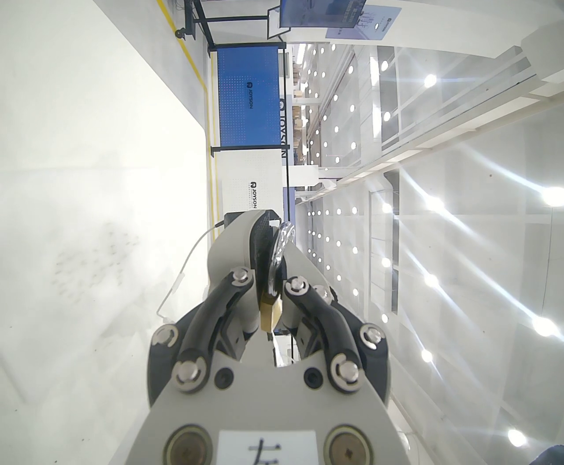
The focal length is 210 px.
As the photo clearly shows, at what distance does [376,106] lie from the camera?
516.0cm

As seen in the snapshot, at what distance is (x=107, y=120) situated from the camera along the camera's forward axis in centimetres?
26.1

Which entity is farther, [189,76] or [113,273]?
[189,76]

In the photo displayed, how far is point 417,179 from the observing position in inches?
183.39

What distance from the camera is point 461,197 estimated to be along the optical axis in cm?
382.6

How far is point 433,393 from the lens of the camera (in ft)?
15.552

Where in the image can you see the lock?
(269, 314)

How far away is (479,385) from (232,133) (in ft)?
21.289

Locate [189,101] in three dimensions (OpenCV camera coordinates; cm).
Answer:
(-93.6, -144.4, 227.0)

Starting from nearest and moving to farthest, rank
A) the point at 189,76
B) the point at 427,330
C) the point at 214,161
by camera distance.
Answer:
the point at 189,76, the point at 214,161, the point at 427,330

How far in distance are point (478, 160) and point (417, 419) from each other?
655.7 cm

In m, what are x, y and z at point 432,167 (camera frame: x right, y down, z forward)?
(3.333, -1.362, 4.277)

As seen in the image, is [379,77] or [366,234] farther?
[366,234]

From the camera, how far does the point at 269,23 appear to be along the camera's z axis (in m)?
2.216

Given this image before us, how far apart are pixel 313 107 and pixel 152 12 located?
22.719 ft

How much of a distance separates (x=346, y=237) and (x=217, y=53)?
6.412 m

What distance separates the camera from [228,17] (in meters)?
2.270

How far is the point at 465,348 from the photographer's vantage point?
13.008 ft
